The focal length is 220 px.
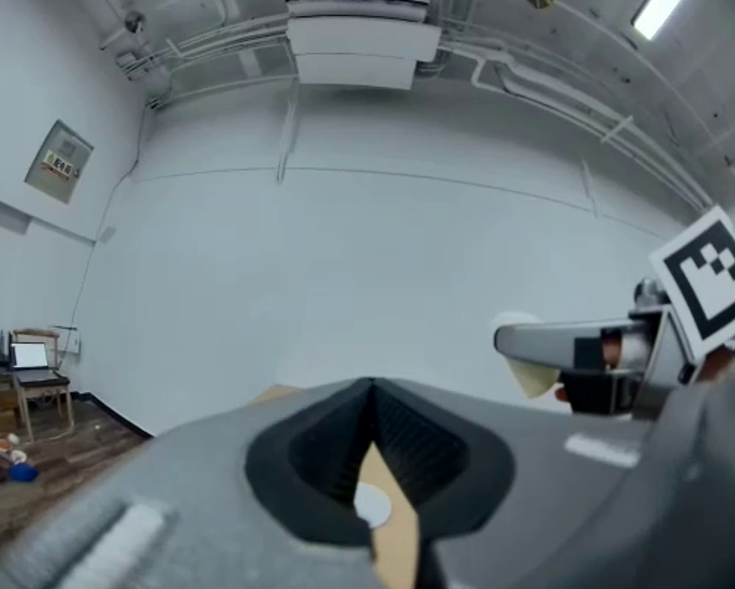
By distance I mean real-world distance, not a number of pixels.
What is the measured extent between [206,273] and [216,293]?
0.475 ft

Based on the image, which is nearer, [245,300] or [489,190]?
[245,300]

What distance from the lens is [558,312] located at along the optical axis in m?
1.266

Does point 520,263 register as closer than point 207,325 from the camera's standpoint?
No

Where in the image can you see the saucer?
(368,503)

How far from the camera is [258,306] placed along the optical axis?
3.803 ft

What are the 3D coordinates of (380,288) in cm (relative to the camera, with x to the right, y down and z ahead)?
(7.3, -3.2, 121.0)

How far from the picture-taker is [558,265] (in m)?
1.304

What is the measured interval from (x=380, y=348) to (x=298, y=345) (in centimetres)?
44.0

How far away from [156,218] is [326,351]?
5.062 ft

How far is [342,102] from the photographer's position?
1.340 meters

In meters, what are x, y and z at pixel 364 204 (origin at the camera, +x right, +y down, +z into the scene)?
(-0.015, -0.535, 1.252)

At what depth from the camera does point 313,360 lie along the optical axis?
1151mm

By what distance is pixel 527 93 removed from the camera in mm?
925

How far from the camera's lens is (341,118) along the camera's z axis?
52.16 inches

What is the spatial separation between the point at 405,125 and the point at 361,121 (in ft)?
1.076

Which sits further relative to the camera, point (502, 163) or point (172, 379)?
point (502, 163)

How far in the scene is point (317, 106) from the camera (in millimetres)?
1325
